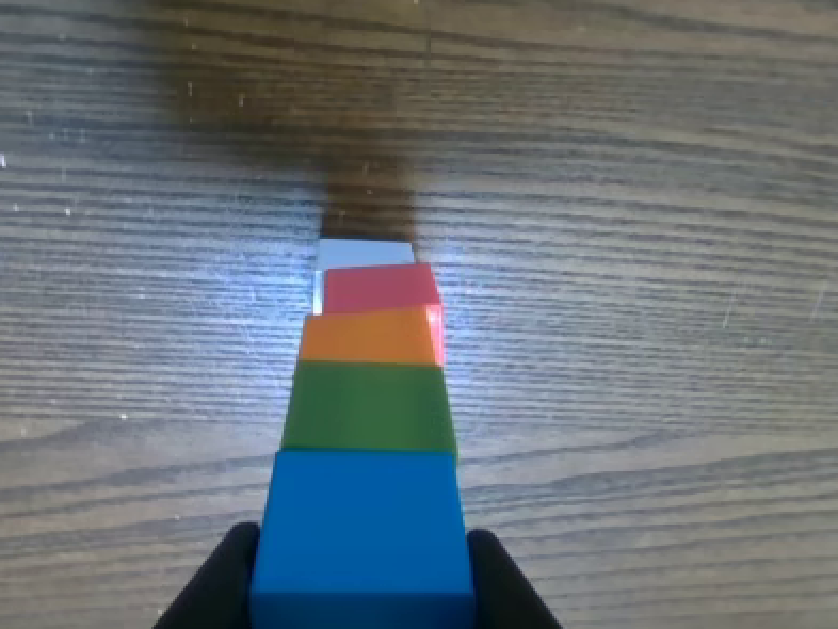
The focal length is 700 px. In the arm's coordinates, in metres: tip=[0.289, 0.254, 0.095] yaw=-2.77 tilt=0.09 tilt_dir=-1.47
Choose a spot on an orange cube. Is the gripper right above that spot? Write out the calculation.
Orange cube: pixel (372, 335)
Where the gripper would land: (361, 567)
Error right in the picture ≈ 0.002 m
Error up in the picture ≈ 0.019 m
Picture right, in the arm's axes = (cos(yaw), sin(yaw)) = (cos(-2.77), sin(-2.77)) = (-0.932, -0.363)
Picture up, in the arm's axes = (-sin(yaw), cos(yaw)) = (0.363, -0.932)
Move = error right × picture right + error up × picture up = 0.002 × (-0.932, -0.363) + 0.019 × (0.363, -0.932) = (0.005, -0.018) m
Goal = tip + move = (0.289, 0.254) + (0.005, -0.018) = (0.294, 0.236) m
Distance to move = √(0.005² + (-0.018)²) = 0.019 m
Lined up (within 0.02 m)? 0.019 < 0.02, so yes
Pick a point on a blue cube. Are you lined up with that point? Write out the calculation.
Blue cube: pixel (363, 538)
Where the gripper would land: (361, 567)
Error right in the picture ≈ 0.000 m
Error up in the picture ≈ 0.014 m
Picture right, in the arm's axes = (cos(yaw), sin(yaw)) = (cos(-2.77), sin(-2.77)) = (-0.932, -0.363)
Picture up, in the arm's axes = (-sin(yaw), cos(yaw)) = (0.363, -0.932)
Move = error right × picture right + error up × picture up = 0.000 × (-0.932, -0.363) + 0.014 × (0.363, -0.932) = (0.005, -0.013) m
Goal = tip + move = (0.289, 0.254) + (0.005, -0.013) = (0.294, 0.241) m
Distance to move = √(0.005² + (-0.013)²) = 0.014 m
Lined up (within 0.02 m)? 0.014 < 0.02, so yes
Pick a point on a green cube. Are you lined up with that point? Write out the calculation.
Green cube: pixel (372, 408)
Where the gripper would land: (361, 567)
Error right in the picture ≈ 0.001 m
Error up in the picture ≈ 0.017 m
Picture right, in the arm's axes = (cos(yaw), sin(yaw)) = (cos(-2.77), sin(-2.77)) = (-0.932, -0.363)
Picture up, in the arm's axes = (-sin(yaw), cos(yaw)) = (0.363, -0.932)
Move = error right × picture right + error up × picture up = 0.001 × (-0.932, -0.363) + 0.017 × (0.363, -0.932) = (0.005, -0.016) m
Goal = tip + move = (0.289, 0.254) + (0.005, -0.016) = (0.294, 0.238) m
Distance to move = √(0.005² + (-0.016)²) = 0.017 m
Lined up (within 0.02 m)? 0.017 < 0.02, so yes
